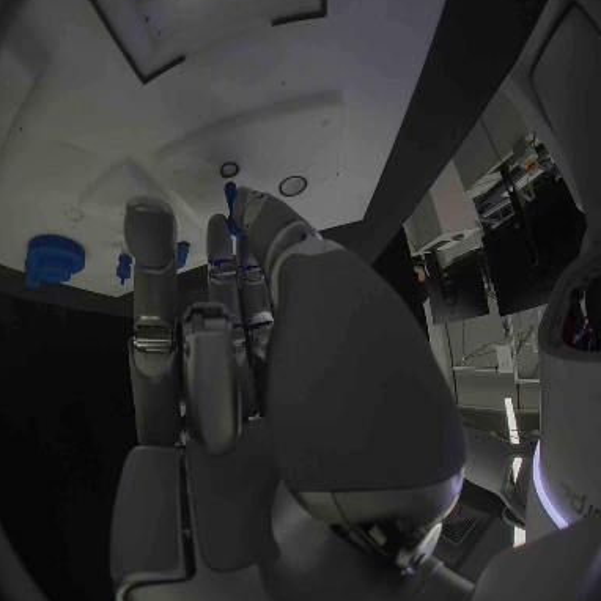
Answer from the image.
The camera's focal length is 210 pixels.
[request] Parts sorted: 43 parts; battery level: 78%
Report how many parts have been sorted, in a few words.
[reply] 43 parts
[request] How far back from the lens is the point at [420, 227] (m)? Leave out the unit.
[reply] 1.235
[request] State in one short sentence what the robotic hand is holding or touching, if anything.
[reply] The hand has a small, slim blue part at its fingertips.
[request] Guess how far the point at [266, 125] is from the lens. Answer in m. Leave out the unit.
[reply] 0.097
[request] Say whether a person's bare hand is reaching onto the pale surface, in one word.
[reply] No
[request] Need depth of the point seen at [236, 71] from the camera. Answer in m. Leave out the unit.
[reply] 0.070
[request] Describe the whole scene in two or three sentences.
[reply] A grey robotic hand reaches toward a pale surface with a few blue parts on it, including a round one with a ridged edge. On the right is a white and grey robot body with a glowing light strip. Behind it is a dim room with dark screen-like panels and shelving.
